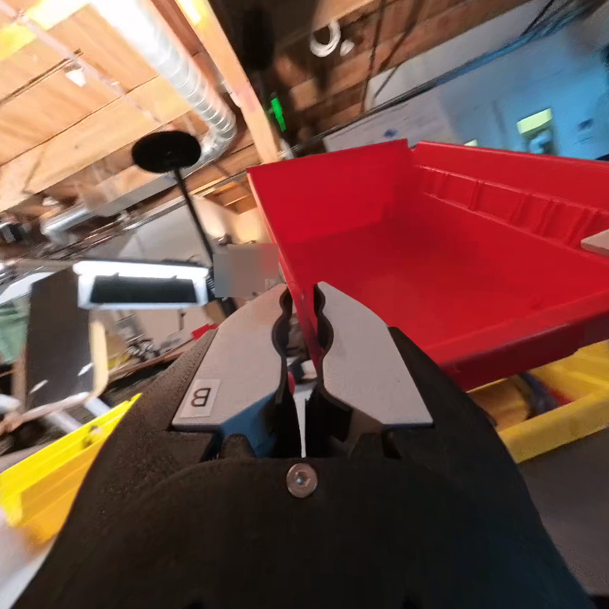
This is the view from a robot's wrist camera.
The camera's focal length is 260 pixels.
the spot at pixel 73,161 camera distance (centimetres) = 301
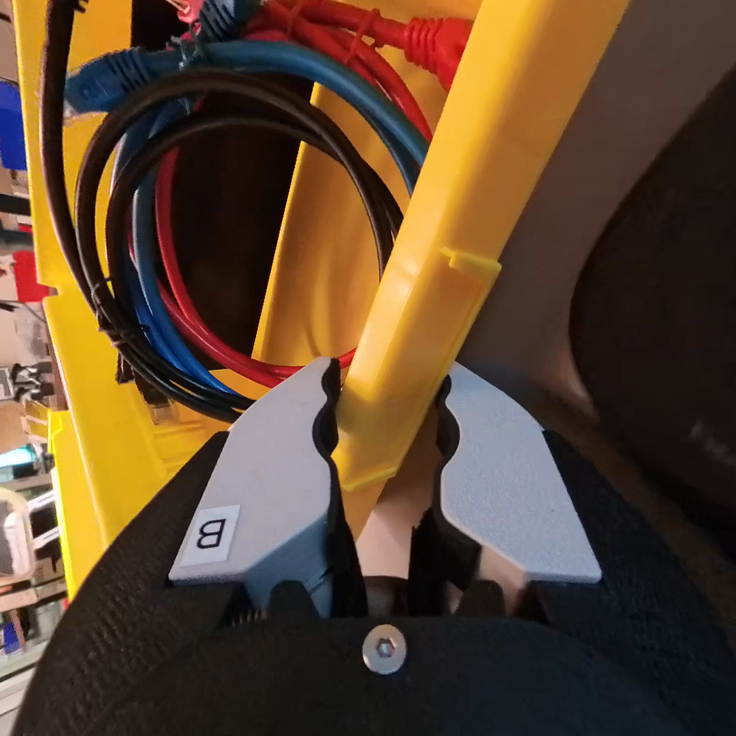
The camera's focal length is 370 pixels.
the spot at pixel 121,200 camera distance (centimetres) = 15
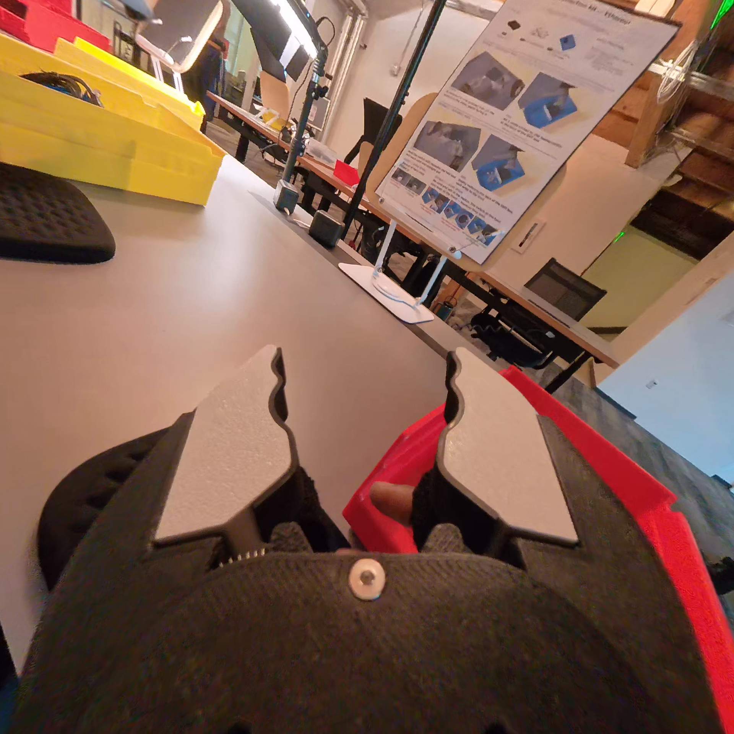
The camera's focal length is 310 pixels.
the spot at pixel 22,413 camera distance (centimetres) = 19
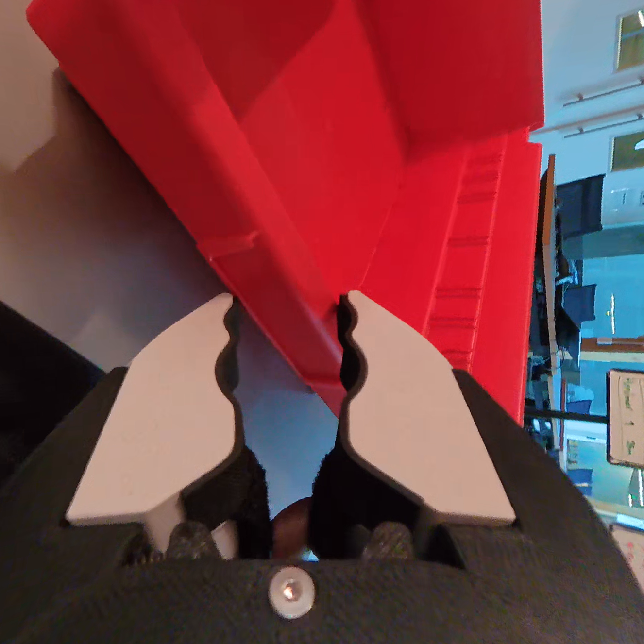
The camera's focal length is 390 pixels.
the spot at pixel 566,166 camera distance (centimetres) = 468
